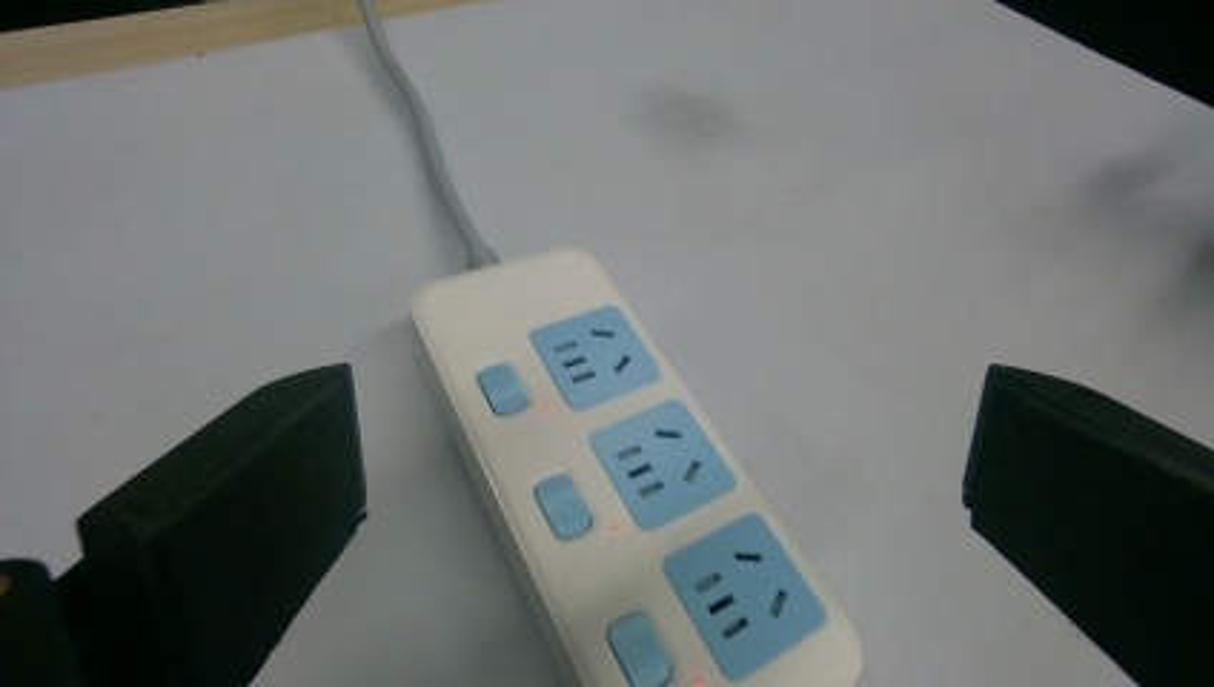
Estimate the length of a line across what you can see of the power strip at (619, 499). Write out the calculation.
Real span ≈ 7.3 cm
Endpoints: (516, 572), (716, 432)
Span in the image = sqrt((716 - 516)^2 + (572 - 432)^2) = 244 px
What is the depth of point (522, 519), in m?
0.17
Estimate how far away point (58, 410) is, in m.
0.20
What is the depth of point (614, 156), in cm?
32.2
